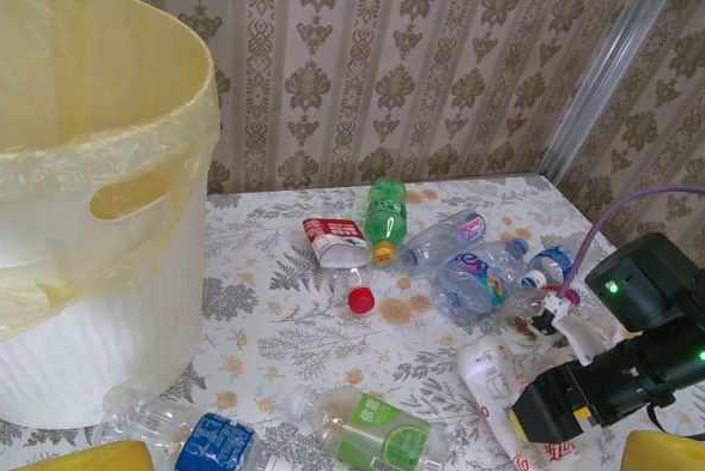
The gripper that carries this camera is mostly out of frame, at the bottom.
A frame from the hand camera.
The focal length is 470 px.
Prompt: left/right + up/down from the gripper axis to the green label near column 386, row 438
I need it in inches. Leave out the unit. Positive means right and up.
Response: 0.3, -9.3

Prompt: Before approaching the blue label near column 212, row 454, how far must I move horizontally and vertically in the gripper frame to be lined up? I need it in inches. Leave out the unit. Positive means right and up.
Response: -5.3, -8.4

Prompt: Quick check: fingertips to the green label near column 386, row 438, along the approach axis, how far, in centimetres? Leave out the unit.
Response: 25.4

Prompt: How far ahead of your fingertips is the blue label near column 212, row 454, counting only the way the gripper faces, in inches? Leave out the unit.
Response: 8.3

